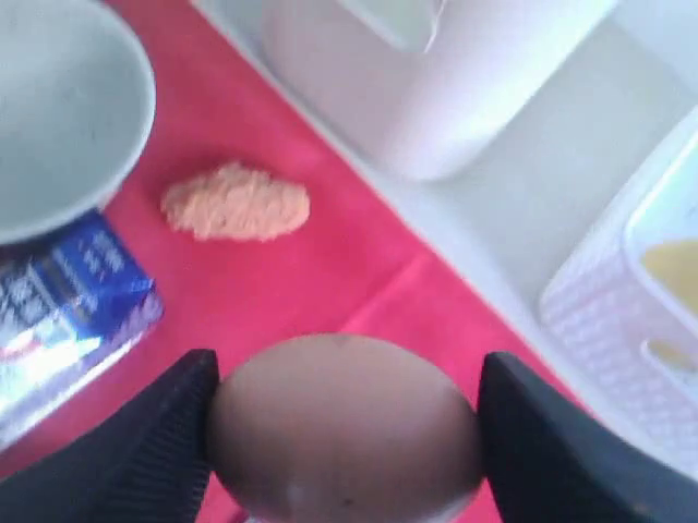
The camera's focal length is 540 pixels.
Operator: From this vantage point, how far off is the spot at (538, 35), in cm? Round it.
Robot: 20 centimetres
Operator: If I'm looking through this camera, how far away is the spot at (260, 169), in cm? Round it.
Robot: 29 centimetres
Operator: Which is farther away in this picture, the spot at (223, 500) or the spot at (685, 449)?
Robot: The spot at (685, 449)
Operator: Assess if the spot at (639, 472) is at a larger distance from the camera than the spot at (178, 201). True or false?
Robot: False
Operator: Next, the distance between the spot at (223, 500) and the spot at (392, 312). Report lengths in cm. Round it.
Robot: 12 centimetres
